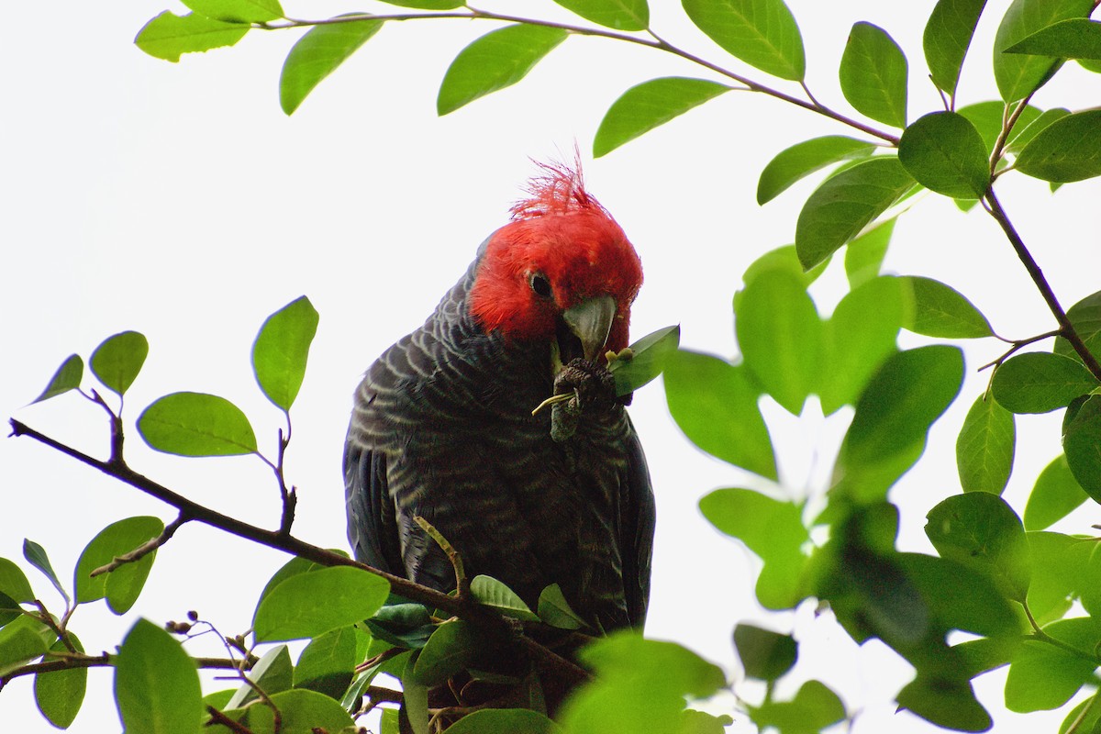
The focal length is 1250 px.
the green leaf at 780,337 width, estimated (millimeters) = 30
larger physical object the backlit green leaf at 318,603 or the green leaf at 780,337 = backlit green leaf
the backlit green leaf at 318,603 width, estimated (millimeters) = 31
